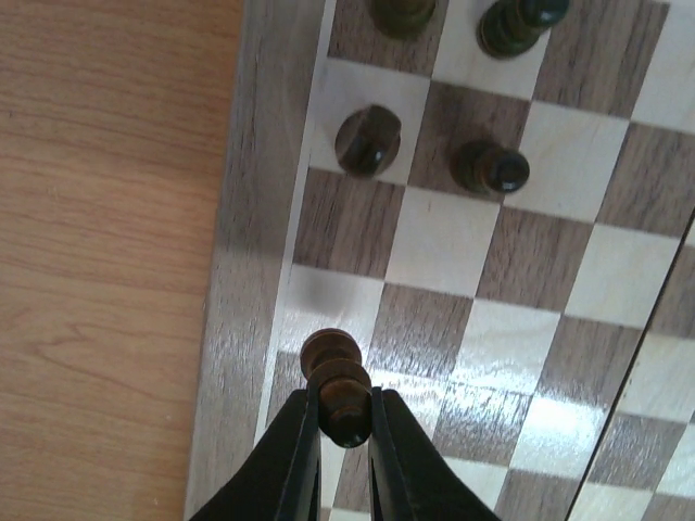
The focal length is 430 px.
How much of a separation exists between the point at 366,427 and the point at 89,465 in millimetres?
161

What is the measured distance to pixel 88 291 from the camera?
0.534ft

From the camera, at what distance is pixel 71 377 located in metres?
0.173

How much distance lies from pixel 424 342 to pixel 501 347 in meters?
0.026

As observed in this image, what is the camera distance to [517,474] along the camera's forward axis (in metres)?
0.155

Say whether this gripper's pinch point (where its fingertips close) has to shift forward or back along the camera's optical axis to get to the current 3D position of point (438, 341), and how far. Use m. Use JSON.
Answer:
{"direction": "forward", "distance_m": 0.045}

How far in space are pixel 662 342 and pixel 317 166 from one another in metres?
0.128

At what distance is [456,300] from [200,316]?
9.7cm

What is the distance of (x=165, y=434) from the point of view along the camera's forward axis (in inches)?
7.08

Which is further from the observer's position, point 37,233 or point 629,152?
point 37,233

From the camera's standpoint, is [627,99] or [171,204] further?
[171,204]

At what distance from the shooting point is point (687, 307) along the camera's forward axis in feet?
0.449

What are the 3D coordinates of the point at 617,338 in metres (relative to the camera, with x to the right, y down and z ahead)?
(0.091, 0.025, 0.140)

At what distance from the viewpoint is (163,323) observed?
0.166m

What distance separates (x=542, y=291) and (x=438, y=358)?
0.040m

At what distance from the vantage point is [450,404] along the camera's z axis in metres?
0.147

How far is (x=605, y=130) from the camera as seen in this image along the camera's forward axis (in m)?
0.122

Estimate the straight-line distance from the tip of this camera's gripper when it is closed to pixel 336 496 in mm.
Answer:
83

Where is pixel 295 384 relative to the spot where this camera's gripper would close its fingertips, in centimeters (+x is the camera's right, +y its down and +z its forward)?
(-1.7, 0.8, 5.0)

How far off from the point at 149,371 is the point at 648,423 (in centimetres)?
18.9

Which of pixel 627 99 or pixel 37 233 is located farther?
pixel 37 233

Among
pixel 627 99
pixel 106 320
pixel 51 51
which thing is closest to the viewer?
pixel 627 99

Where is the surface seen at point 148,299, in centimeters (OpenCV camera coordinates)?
(-7.6, 1.4, 16.4)

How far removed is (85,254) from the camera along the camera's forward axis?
0.522ft

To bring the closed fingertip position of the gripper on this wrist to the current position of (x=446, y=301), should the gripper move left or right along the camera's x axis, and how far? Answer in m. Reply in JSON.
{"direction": "right", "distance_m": 0.033}

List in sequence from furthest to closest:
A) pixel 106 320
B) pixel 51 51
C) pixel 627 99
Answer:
pixel 106 320 → pixel 51 51 → pixel 627 99

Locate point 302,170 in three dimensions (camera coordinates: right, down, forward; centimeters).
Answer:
(-1.2, -2.7, 12.7)
